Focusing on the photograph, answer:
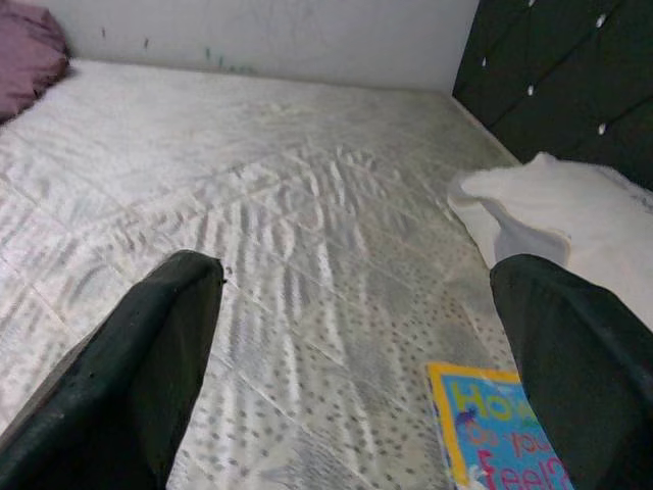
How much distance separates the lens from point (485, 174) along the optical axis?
79.9cm

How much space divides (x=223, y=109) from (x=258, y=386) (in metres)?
0.857

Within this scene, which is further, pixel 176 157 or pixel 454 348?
pixel 176 157

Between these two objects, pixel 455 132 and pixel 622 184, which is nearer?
pixel 622 184

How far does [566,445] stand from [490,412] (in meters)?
0.492

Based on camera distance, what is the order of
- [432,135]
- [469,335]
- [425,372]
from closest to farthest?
1. [425,372]
2. [469,335]
3. [432,135]

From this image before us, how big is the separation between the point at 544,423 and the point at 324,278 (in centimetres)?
57.7

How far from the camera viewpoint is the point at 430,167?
39.98 inches

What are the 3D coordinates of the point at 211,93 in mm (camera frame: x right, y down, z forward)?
(-335, -435, 1219)

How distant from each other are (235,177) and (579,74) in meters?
0.789

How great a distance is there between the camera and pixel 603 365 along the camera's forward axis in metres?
0.066

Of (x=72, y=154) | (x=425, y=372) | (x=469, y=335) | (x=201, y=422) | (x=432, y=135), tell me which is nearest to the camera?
(x=201, y=422)

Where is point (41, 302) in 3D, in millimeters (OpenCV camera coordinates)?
(-379, 81, 554)

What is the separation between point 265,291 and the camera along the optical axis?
619mm

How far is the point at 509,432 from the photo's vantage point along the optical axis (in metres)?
0.493

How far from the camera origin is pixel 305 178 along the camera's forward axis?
89.8 cm

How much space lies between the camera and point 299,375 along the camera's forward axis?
515 millimetres

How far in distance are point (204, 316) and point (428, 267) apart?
0.659 m

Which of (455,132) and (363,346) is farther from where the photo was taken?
(455,132)

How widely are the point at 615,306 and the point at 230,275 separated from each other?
0.598 metres

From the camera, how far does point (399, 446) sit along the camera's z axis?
46.1 centimetres

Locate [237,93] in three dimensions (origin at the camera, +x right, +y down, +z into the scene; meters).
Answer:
(-0.264, -0.441, 1.238)

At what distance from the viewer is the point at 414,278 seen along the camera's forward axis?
0.689 meters
